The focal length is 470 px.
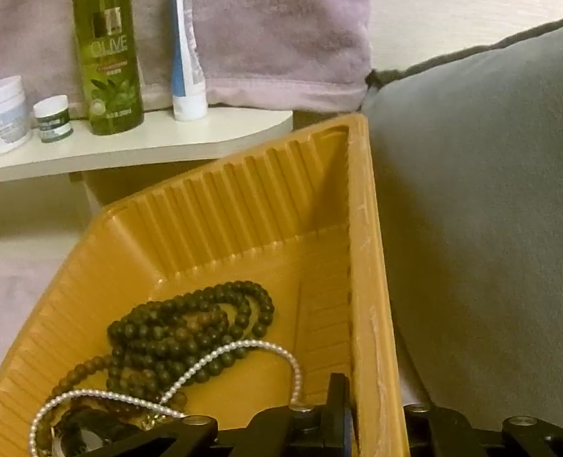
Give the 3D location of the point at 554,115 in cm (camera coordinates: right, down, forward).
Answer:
(11.1, -5.0, 17.4)

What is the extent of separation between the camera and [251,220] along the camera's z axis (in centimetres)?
33.6

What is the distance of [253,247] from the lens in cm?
34.1

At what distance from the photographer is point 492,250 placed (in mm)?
193

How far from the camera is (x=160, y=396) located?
23.3cm

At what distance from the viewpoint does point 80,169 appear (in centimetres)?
34.4

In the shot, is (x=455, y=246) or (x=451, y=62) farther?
(x=451, y=62)

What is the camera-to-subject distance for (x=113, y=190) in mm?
373

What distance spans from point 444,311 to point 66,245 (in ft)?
1.140

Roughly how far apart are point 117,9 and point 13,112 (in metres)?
0.126

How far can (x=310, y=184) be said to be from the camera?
1.049ft

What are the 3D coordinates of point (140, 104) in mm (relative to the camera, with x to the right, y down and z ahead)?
(-116, -101, 372)

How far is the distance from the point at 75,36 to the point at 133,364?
27.9 cm

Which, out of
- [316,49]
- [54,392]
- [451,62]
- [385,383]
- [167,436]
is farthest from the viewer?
[316,49]

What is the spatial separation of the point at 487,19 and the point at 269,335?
13.73 inches

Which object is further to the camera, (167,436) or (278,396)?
(278,396)

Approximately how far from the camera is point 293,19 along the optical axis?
35.9 cm

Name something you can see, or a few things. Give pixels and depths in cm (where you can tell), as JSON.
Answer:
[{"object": "ribbed yellow tray", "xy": [253, 213], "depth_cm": 33.3}, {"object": "cream shelf", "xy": [54, 161], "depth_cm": 34.2}, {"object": "pearl necklace", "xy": [202, 372]}]
